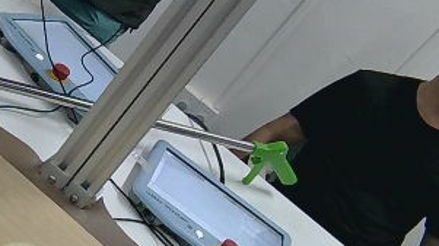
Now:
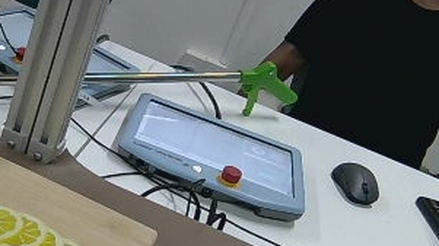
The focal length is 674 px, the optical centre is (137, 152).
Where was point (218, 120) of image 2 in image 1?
[222, 184]
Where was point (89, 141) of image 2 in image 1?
hidden
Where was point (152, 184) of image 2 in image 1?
[158, 241]
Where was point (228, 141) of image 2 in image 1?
[229, 211]
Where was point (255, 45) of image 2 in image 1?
[252, 101]
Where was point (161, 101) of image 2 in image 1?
[175, 151]
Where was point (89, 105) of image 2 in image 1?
hidden
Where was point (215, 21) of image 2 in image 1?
[221, 66]
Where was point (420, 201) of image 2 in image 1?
out of view
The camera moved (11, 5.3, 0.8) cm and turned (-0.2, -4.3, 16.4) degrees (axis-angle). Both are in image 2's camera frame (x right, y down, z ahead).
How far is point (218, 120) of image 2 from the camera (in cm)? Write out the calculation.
In image 1: (222, 184)
Lens distortion: small
Without the rotation = (222, 184) rotated by (0.2, 4.3, -16.4) degrees = (279, 149)
Disparity in x = 279 − 218 = 61 px
Pixels from centre = 279 − 137 = 142 px
Depth = (focal length × move right − pixels from centre × move ahead) ÷ disparity = (674 × 11 − 142 × 0.8) ÷ 61 = (7414 − 113.6) ÷ 61 = 7300.4 ÷ 61 = 119.7 cm
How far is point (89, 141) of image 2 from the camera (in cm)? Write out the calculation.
In image 1: hidden, so can't triangulate
Depth ≈ 103.9 cm
